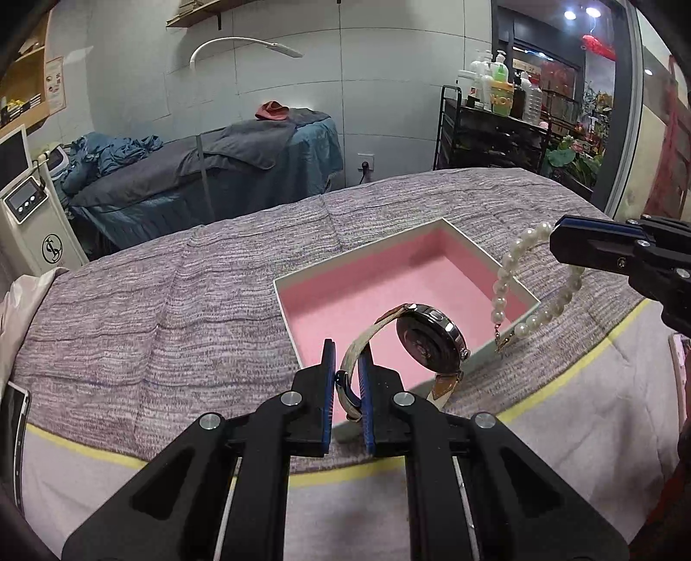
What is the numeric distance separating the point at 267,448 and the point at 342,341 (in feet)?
0.61

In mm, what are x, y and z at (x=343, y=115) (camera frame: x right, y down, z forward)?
(-5, -829, 1168)

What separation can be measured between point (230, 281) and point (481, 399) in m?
0.30

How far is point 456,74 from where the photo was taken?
895 mm

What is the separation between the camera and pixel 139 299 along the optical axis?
0.29 m

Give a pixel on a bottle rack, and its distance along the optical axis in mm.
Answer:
(496,129), 661 mm

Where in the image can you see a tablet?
[19, 422]

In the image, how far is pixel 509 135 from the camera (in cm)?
65.1

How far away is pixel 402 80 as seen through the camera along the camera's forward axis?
3.223 ft

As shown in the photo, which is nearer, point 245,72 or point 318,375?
point 318,375

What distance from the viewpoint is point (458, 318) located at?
0.783ft

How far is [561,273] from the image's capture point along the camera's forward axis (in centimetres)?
25.4

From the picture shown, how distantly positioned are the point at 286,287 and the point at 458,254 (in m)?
0.18

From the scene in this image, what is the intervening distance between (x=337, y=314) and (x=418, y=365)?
9.5 cm

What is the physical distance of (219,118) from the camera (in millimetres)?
1234

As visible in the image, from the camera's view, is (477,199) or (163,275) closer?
(163,275)

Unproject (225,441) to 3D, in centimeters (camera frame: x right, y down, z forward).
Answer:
(-3.4, 4.7, 6.0)

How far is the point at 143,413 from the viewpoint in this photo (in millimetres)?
166

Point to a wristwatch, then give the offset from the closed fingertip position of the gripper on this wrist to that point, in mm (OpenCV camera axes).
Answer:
(430, 338), offset (40, -7, -13)

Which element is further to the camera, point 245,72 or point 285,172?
point 245,72
